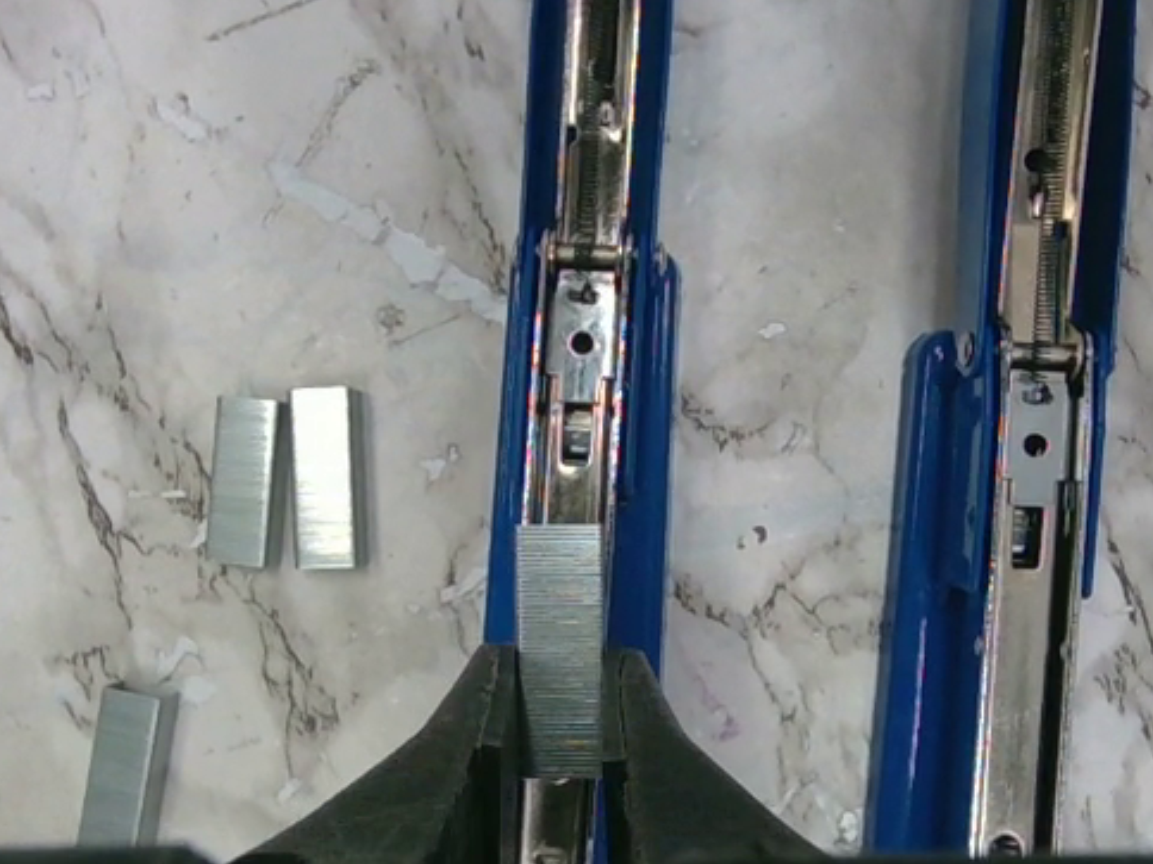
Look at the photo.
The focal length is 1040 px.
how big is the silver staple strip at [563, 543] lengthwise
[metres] 0.036 metres
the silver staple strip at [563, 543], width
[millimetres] 11 millimetres
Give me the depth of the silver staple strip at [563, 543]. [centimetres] 15.0 centimetres
